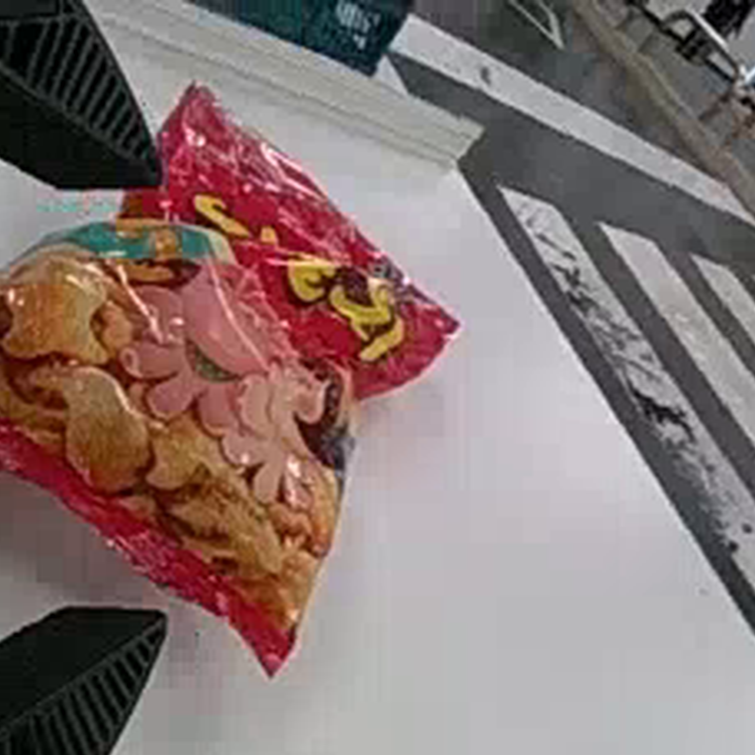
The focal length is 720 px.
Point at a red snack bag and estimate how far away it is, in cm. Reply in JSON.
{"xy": [107, 365], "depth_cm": 21.9}
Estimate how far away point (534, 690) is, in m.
0.33
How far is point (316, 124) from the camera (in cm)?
54.6
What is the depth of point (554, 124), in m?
4.08
